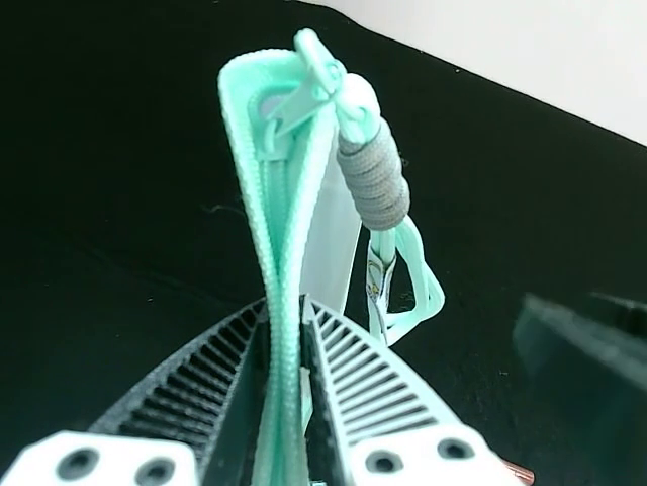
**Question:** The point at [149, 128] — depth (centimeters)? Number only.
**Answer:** 32

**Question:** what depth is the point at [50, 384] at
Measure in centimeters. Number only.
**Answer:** 26

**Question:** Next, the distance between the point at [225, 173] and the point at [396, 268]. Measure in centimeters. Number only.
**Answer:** 14

